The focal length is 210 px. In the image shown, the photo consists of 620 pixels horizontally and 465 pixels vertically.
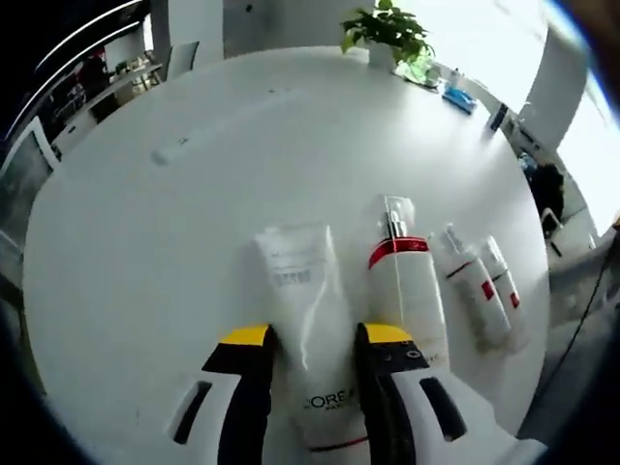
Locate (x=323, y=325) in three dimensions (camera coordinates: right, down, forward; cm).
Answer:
(0.5, 4.7, 9.7)

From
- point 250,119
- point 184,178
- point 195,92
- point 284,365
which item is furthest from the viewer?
point 195,92

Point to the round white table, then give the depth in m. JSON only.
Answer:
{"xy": [174, 242], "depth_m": 0.147}

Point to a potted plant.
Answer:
(387, 29)

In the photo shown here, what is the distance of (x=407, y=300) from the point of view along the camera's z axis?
106 millimetres

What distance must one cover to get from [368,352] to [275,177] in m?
0.171

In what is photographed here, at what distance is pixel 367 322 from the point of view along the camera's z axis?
12.6 centimetres

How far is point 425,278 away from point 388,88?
1.781 feet

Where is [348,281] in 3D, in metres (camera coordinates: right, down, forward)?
(0.025, 0.036, 0.145)

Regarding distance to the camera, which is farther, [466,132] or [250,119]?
[466,132]

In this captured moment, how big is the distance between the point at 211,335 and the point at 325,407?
0.087 m

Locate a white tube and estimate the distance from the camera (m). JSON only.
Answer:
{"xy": [298, 291], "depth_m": 0.105}

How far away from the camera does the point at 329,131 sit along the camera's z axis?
0.830 feet

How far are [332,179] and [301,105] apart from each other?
18.9 cm

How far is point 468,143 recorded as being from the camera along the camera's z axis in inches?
12.70

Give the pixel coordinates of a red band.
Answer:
(400, 247)

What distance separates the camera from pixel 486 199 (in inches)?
8.90

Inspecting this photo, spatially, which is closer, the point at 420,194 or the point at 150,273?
the point at 150,273

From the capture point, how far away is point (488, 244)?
0.149m

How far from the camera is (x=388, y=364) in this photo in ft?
0.212

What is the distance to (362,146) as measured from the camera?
0.240m
